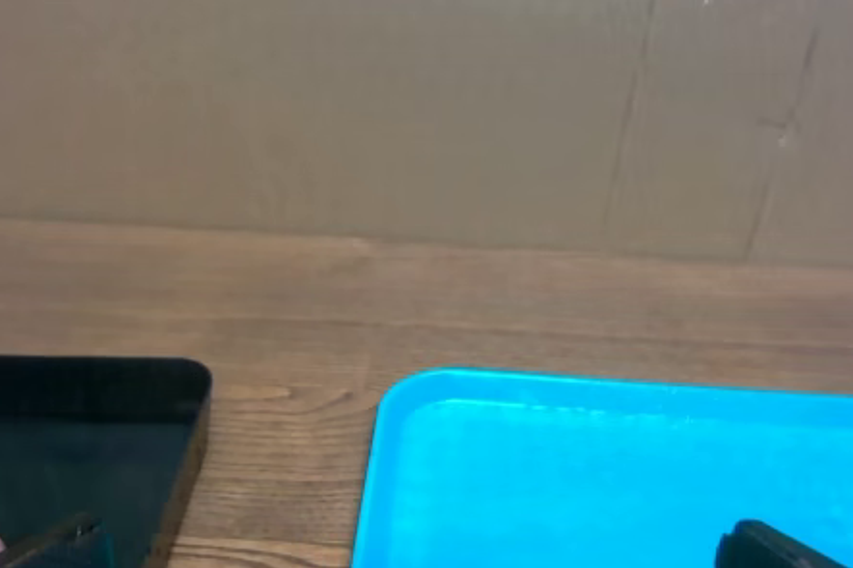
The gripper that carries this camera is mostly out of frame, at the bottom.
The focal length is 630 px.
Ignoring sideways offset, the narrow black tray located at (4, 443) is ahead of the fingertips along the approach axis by 21 centimeters.
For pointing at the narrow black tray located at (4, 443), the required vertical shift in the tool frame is down.
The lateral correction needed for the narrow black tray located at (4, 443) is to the left.
